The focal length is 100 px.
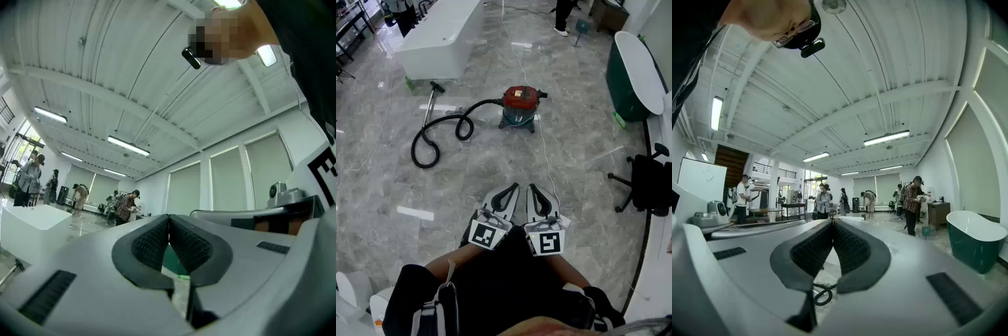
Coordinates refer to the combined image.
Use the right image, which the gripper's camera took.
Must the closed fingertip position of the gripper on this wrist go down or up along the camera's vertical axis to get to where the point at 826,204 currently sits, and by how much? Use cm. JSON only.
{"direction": "down", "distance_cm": 101.4}

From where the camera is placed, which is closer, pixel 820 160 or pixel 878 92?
pixel 878 92

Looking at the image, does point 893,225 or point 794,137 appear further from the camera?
point 893,225

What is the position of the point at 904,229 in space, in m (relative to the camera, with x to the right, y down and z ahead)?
(2.144, 1.999, 2.630)

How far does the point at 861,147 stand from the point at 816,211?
269.6cm

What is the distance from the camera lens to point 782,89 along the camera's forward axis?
4.334 feet

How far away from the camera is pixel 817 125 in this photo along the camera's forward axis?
2.22m

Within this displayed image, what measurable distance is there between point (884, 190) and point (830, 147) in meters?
3.88

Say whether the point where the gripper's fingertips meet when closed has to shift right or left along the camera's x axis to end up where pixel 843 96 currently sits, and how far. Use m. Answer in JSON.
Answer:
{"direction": "right", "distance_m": 0.101}

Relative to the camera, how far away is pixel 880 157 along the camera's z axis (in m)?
4.55

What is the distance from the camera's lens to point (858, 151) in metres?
3.71

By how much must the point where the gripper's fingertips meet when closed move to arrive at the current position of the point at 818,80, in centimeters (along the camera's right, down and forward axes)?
(-30.7, -149.1, 118.5)

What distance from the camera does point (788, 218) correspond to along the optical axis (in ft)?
11.75

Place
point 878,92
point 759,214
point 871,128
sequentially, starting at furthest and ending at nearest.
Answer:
point 759,214
point 871,128
point 878,92

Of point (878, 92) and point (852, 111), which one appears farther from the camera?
point (852, 111)

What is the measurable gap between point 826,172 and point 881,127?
3592 millimetres

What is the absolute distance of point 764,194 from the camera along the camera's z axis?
339.4cm

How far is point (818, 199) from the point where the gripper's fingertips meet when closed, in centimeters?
290.6

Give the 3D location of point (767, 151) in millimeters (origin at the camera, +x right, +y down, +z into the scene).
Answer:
(-2892, -662, 3366)

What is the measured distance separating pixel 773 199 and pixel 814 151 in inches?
101.16

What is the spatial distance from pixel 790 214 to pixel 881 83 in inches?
202.79

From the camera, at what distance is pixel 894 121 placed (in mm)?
2272

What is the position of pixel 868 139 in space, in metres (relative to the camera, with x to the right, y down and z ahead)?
(0.936, -0.929, 3.059)

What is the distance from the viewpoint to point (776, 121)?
2054mm

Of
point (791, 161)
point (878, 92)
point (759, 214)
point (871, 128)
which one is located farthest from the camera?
point (791, 161)

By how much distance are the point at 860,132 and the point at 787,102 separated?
2.02 metres

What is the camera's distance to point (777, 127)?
2258 millimetres
